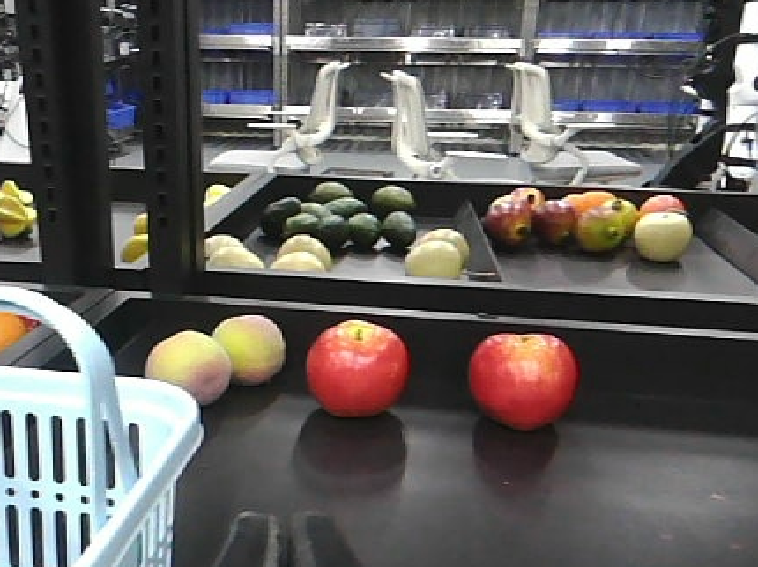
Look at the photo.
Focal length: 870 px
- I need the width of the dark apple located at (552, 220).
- It's about 0.07 meters across.
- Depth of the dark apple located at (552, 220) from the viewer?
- Roughly 1.44 meters from the viewpoint.
